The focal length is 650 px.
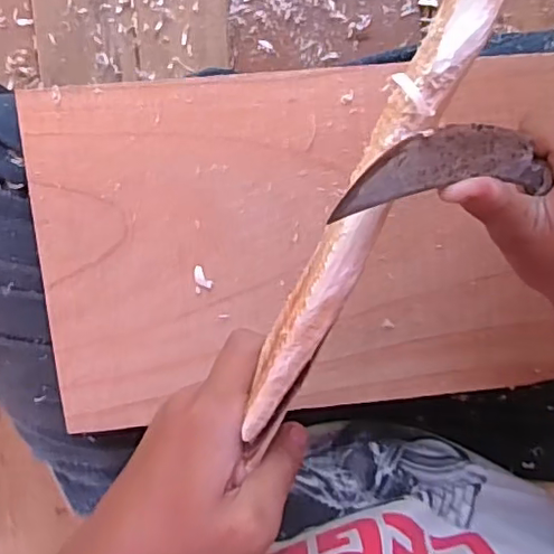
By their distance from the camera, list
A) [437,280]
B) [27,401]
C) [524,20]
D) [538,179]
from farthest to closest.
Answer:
[524,20]
[27,401]
[437,280]
[538,179]

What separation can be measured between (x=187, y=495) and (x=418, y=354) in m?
0.188

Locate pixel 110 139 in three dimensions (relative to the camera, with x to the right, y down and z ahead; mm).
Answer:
(-95, -78, 363)

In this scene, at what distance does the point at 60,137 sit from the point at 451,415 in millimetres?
323

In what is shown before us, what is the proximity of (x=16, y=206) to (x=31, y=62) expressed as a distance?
10.07 inches

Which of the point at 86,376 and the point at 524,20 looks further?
the point at 524,20

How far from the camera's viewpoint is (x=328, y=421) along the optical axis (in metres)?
0.451

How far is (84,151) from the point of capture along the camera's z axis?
0.364 metres

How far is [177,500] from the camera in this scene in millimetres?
278

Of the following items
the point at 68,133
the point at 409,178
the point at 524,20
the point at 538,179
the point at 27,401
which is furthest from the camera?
the point at 524,20

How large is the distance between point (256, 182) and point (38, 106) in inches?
5.08

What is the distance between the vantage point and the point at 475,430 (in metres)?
0.471

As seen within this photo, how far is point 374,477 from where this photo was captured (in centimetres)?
41.9

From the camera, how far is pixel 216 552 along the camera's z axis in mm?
273

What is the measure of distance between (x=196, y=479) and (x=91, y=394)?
141mm

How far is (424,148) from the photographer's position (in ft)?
0.796

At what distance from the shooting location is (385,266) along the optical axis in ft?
1.294

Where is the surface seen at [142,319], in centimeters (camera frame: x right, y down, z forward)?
(-8.0, 2.5, 38.8)

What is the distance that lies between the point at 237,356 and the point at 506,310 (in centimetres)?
18.4

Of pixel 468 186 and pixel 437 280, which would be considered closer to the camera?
pixel 468 186

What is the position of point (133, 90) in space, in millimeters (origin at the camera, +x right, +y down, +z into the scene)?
(-80, -105, 358)

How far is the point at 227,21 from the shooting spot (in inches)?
22.66

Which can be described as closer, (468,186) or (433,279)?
(468,186)
